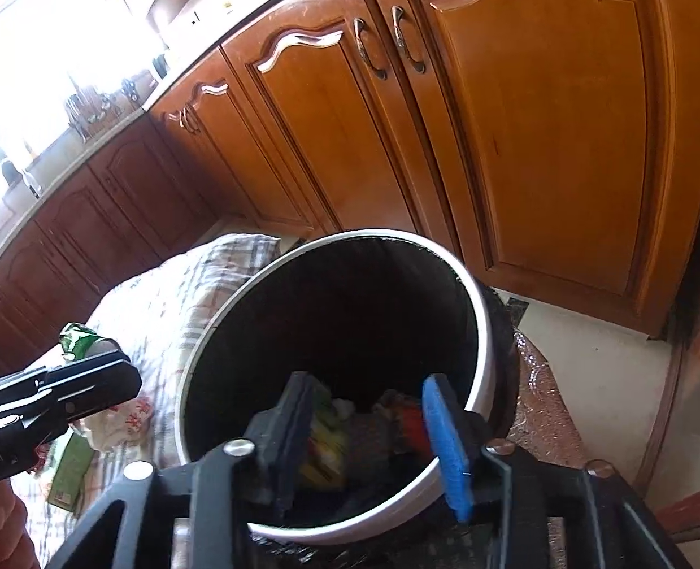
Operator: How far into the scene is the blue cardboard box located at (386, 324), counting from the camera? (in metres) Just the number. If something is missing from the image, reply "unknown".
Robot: unknown
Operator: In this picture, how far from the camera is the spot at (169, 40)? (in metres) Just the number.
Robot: 1.625
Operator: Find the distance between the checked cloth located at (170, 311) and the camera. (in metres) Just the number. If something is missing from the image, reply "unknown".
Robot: 0.320
